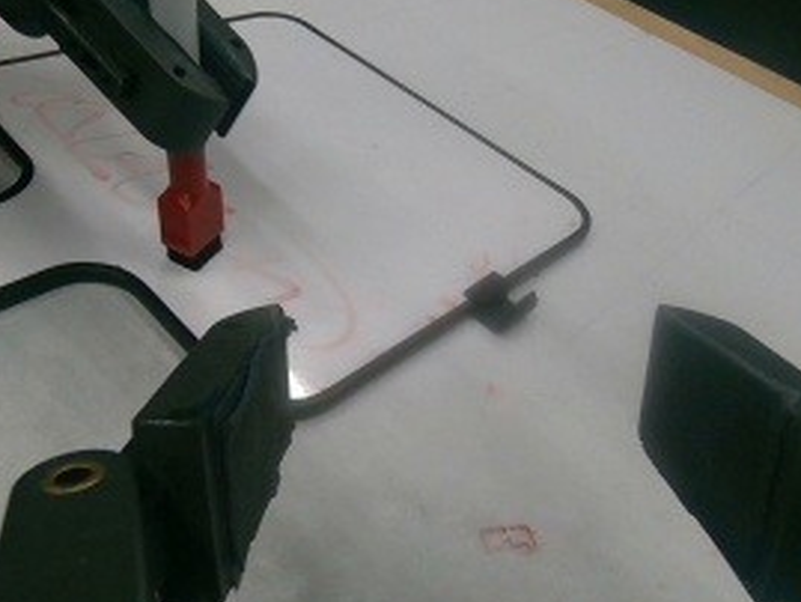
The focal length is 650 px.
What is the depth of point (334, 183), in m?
0.241
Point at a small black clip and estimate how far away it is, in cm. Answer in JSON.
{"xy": [498, 311], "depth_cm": 21.3}
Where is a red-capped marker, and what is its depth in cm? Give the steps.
Location: (192, 201)
Edge pixels: (159, 210), (221, 210)
Size in pixels = 221 - 159 = 62 px
Real size ~ 1.7 cm
Distance from the camera = focal length * real size / size in pixels = 650 * 1.7 / 62 = 17.8 cm
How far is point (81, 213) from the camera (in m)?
0.205
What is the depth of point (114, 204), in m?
0.211
